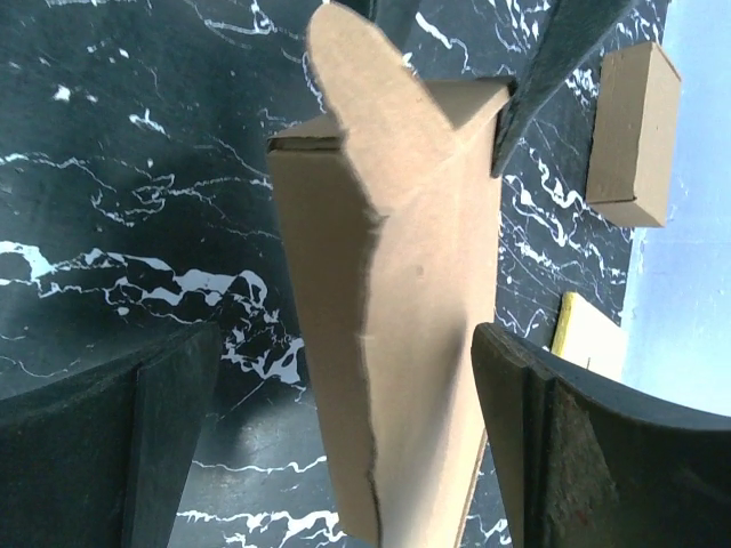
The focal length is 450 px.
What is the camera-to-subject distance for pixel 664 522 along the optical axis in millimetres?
60

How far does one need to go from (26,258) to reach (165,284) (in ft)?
0.186

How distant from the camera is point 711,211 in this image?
54.5cm

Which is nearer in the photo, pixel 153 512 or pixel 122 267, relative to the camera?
pixel 153 512

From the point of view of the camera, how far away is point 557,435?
91 millimetres

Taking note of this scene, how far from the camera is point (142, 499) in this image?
0.095 m

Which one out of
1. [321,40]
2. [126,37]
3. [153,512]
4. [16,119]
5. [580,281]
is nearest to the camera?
[321,40]

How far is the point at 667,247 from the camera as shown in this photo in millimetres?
568

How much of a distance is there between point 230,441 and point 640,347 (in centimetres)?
52.6

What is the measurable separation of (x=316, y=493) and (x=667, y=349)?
0.476 metres

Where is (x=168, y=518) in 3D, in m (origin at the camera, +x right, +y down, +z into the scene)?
(-0.050, 0.060, 0.111)

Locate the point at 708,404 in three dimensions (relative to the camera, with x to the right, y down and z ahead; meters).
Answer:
(0.385, 0.142, 0.500)

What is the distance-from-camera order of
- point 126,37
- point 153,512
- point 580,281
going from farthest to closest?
point 580,281
point 126,37
point 153,512

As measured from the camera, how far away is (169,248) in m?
0.223

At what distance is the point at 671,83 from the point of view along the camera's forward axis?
0.507 m

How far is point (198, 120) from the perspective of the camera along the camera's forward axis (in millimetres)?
230

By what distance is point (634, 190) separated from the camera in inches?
17.91

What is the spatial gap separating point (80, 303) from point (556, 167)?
426mm

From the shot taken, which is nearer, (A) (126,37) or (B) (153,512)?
(B) (153,512)

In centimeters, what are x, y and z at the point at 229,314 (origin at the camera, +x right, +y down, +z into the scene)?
(-7.5, 2.0, 24.4)

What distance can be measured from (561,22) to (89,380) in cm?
15.2
